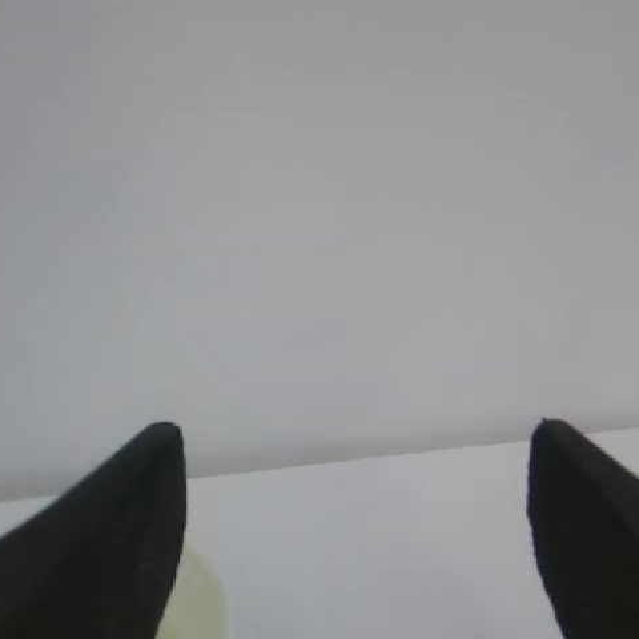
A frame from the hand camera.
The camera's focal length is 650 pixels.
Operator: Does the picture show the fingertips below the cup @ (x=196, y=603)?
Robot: no
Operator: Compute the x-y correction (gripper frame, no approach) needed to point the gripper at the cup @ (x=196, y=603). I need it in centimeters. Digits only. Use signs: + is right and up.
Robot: (-5.4, -10.6)
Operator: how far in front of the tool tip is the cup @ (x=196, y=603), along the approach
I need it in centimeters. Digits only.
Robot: 7.2
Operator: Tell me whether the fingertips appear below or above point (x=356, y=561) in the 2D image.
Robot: above
